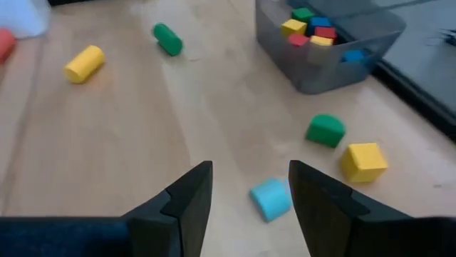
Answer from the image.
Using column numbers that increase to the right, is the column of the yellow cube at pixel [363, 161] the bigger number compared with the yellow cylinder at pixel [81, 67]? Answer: yes
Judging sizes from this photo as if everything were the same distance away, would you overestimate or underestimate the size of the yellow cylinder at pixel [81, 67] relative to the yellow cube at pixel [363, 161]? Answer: underestimate
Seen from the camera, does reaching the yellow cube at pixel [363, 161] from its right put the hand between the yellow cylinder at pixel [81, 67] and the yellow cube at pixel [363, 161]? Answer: no
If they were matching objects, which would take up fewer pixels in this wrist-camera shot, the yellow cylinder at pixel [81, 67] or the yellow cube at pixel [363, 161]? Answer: the yellow cylinder
